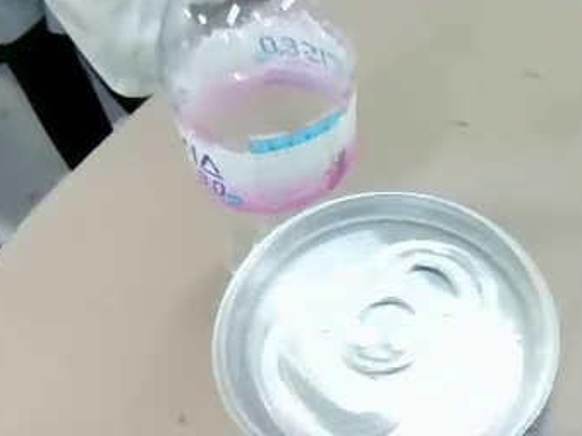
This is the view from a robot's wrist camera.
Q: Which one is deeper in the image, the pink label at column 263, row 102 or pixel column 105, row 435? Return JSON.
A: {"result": "pixel column 105, row 435"}
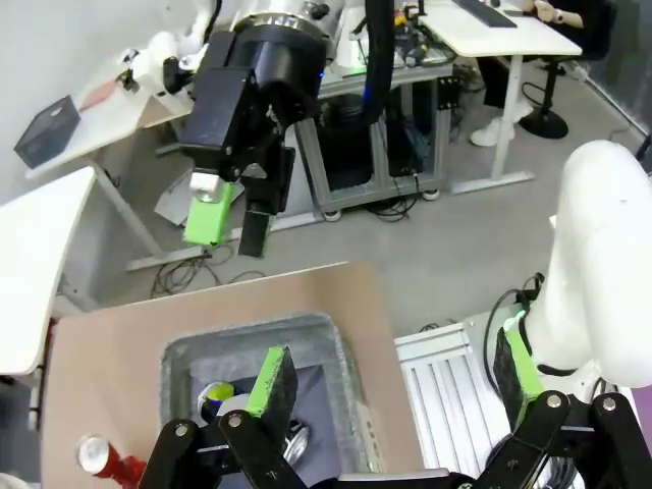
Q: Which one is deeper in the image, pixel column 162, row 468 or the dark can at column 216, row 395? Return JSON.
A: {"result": "dark can at column 216, row 395"}
